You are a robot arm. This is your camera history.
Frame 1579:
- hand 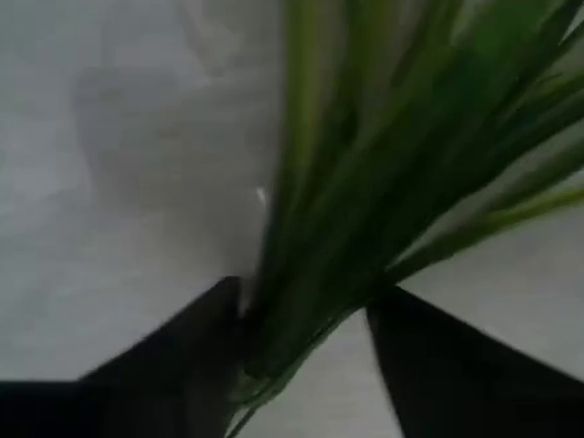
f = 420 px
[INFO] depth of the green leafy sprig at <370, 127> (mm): 88
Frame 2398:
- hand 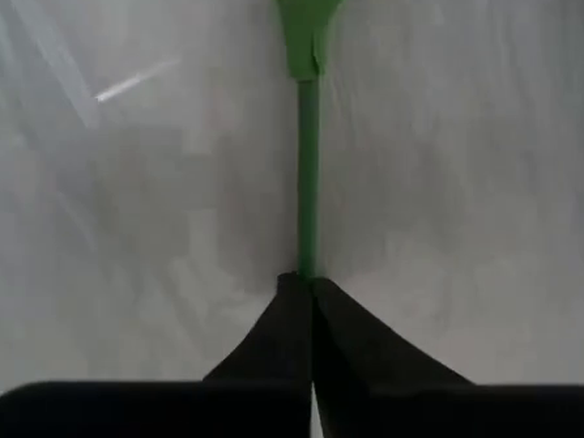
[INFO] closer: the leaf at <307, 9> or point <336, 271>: leaf at <307, 9>
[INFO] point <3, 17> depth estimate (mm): 92
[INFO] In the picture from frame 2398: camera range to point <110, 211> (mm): 107
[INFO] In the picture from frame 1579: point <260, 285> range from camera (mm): 101
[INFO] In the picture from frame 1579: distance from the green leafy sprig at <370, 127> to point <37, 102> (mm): 70
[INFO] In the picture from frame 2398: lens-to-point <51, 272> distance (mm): 113
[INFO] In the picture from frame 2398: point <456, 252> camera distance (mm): 108
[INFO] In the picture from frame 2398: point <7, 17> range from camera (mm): 92
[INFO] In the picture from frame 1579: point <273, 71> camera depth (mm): 83
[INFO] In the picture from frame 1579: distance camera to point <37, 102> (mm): 86
